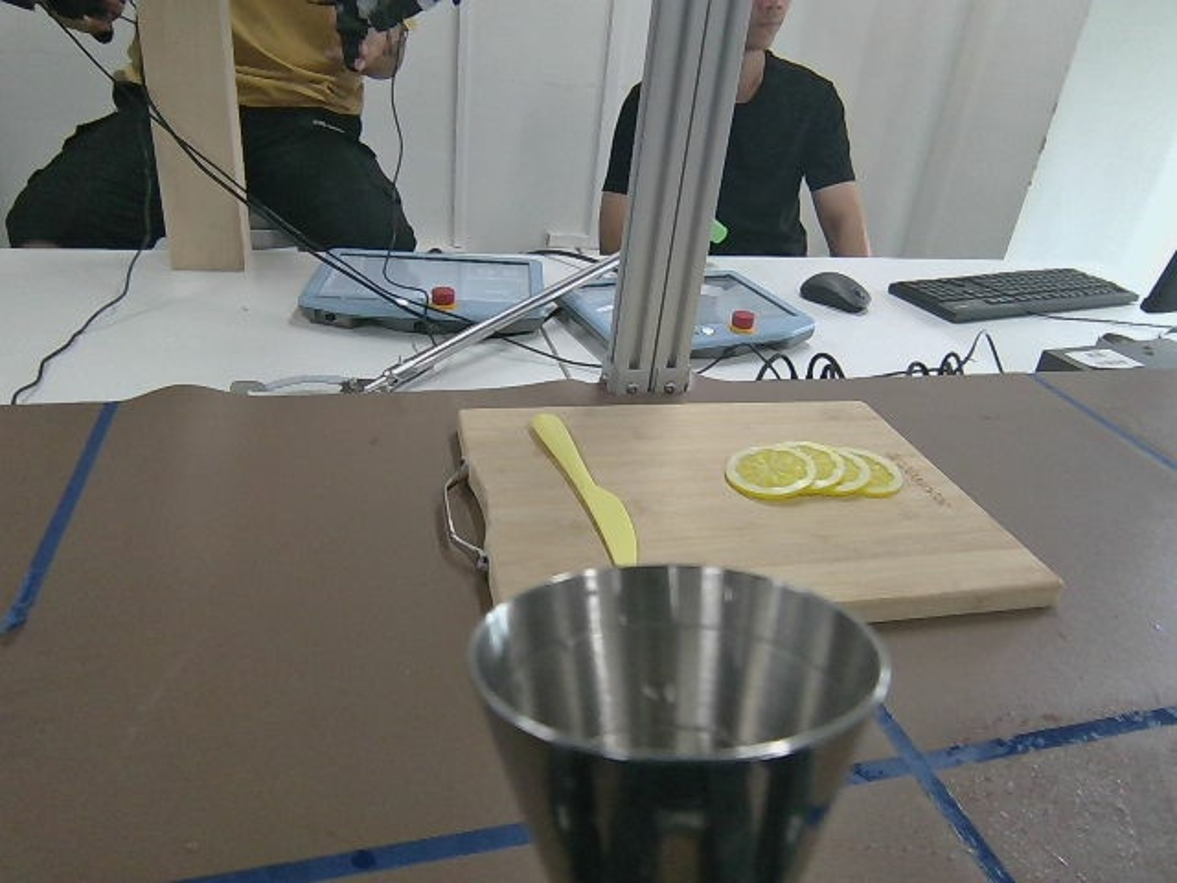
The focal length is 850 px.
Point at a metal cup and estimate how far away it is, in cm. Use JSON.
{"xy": [675, 709], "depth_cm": 14.4}
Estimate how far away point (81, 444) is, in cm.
55.5
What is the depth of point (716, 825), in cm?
9.8
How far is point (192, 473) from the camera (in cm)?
53.8
